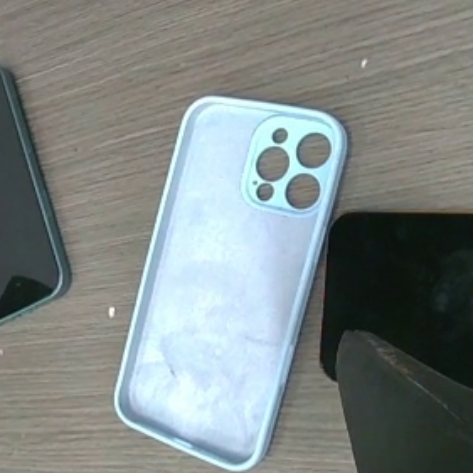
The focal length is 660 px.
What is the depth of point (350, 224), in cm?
28.4
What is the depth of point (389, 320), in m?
0.273
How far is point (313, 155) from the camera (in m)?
0.299
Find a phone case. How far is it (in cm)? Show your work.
Position in the image: (234, 251)
Edges: (181, 448), (273, 105)
Span in pixels = √((273 − 181)² + (448 − 105)²) = 355 px
True span ≈ 16.8 cm
Depth = focal length × true span / span in pixels = 660 × 16.8 / 355 = 31.2 cm
